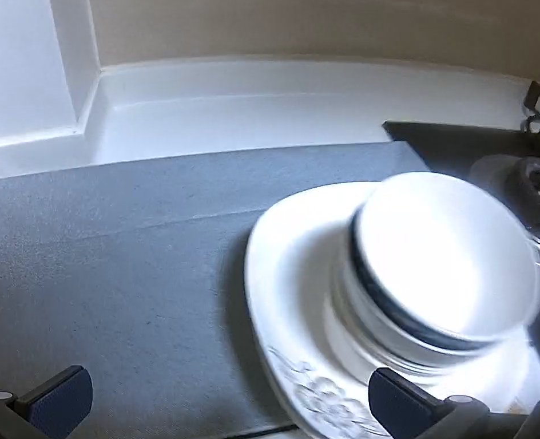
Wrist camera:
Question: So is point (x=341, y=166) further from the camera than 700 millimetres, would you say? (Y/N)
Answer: N

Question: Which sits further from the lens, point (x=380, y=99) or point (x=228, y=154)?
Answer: Point (x=380, y=99).

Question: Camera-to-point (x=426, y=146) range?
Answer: Roughly 537 millimetres from the viewpoint.

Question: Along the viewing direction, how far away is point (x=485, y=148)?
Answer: 551 millimetres from the camera.

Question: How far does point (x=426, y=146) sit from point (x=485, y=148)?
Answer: Looks like 100 millimetres.

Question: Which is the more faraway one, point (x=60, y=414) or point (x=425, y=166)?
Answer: The more distant is point (x=425, y=166).

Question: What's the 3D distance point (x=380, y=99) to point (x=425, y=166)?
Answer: Roughly 183 millimetres.

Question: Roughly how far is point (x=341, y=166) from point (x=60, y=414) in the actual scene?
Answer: About 424 millimetres.

